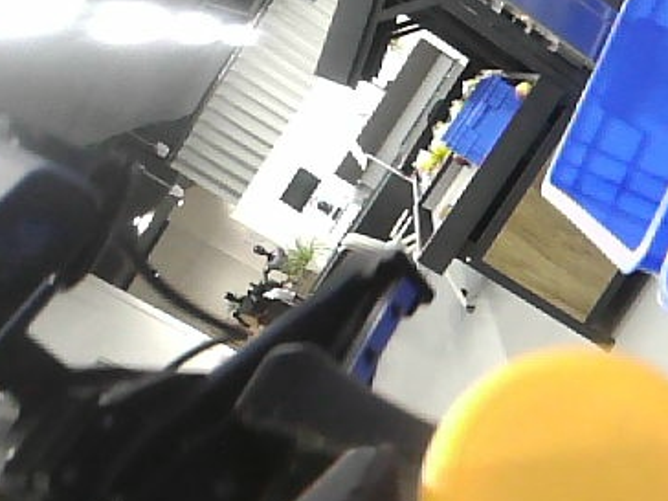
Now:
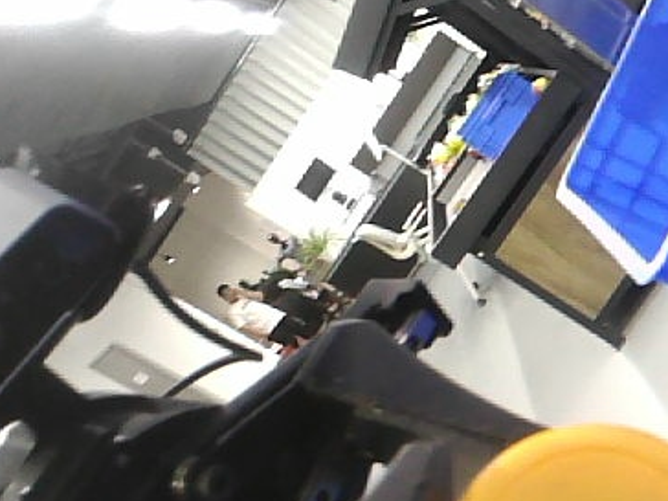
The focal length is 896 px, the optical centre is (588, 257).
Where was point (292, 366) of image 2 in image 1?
moved
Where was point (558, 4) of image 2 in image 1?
[540, 4]
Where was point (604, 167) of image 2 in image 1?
[588, 164]
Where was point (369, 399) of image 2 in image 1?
moved
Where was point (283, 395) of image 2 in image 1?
moved
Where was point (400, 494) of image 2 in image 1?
on the gripper
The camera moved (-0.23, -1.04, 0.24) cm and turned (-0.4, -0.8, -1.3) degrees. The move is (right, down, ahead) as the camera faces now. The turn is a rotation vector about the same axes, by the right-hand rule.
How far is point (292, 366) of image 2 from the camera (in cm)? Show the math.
In image 1: it moved, so can't triangulate
Depth: about 21.4 cm
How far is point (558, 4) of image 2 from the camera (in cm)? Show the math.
In image 1: (540, 4)
Lens distortion: small
Corrected for the turn = (540, 4) rotated by (0.4, 0.8, 1.3) degrees = (558, -3)
Shift in y = -3 - 4 = -7 px, too small to triangulate
Depth: about 93.1 cm
